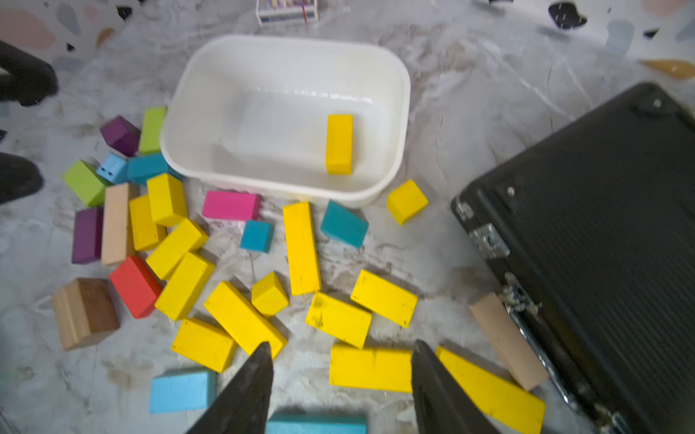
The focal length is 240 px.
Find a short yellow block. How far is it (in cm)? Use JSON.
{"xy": [203, 344], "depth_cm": 24.3}
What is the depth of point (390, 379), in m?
0.22
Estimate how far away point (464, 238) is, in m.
0.26
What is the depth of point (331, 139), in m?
0.27
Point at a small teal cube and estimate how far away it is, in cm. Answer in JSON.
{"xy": [257, 238], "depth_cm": 26.7}
